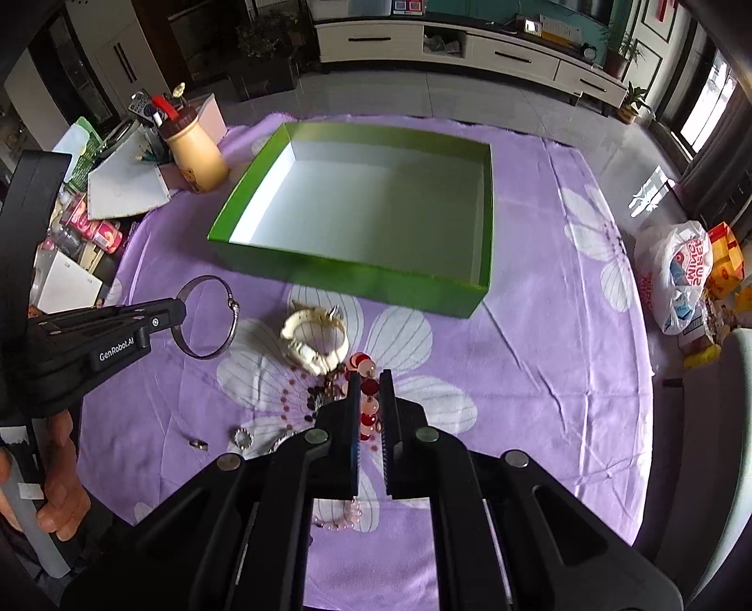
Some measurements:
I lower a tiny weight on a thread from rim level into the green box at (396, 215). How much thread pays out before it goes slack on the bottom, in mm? approximately 69 mm
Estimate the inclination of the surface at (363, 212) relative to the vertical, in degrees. approximately 89 degrees
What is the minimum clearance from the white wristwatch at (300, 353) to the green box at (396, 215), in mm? approximately 18 mm
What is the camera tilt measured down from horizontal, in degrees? approximately 68 degrees
